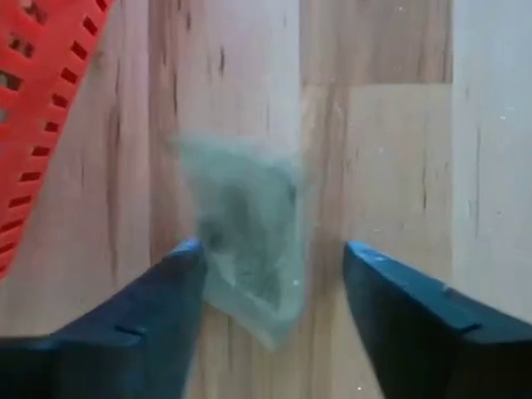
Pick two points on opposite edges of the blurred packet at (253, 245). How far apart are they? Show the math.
Actual size: about 6.2 cm
Edges: (235, 140), (272, 348)
Apparent size = sqrt((272 - 235)^2 + (348 - 140)^2) = 211 px
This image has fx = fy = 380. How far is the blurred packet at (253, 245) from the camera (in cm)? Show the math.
Depth = focal length * actual size / apparent size = 380 * 6.2 / 211 = 11.2 cm
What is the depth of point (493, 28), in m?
0.109
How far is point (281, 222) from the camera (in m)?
0.111
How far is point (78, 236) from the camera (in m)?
0.111
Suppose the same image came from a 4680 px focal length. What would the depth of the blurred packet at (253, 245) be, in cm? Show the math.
Depth = focal length * actual size / apparent size = 4680 * 6.2 / 211 = 137.5 cm
